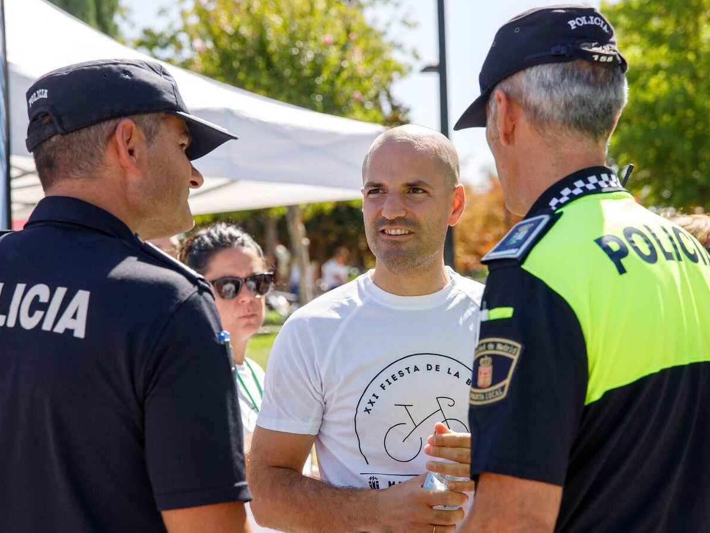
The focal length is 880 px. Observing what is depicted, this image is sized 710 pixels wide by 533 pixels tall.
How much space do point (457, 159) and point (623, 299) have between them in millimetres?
1408

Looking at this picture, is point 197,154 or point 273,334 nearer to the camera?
point 197,154

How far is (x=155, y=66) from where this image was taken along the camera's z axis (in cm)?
195

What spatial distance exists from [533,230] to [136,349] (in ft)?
2.54

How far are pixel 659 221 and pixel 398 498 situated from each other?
3.36ft

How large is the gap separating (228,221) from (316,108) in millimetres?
13010

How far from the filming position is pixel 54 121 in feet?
5.86

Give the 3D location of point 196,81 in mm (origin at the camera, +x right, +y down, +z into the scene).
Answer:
(-911, -1061, 5049)

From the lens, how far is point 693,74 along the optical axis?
2821 cm

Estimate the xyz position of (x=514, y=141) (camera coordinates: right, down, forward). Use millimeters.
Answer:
(337, -265, 1845)

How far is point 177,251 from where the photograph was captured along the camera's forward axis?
4259 millimetres

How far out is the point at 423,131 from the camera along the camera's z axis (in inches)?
114

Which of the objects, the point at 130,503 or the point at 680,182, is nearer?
the point at 130,503

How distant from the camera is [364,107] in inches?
723

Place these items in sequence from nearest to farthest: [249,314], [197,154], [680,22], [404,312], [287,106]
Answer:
[197,154], [404,312], [249,314], [287,106], [680,22]

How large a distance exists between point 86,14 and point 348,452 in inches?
934

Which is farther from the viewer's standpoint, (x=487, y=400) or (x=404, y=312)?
(x=404, y=312)

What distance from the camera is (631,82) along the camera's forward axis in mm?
29498

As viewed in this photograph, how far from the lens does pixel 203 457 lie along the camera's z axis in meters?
1.62

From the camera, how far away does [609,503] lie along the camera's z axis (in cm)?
165

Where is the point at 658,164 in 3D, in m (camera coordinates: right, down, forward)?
(10.36, -3.48, 29.65)

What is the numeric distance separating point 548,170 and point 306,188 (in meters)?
4.49

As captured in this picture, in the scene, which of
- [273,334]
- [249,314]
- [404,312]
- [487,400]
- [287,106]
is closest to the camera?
[487,400]
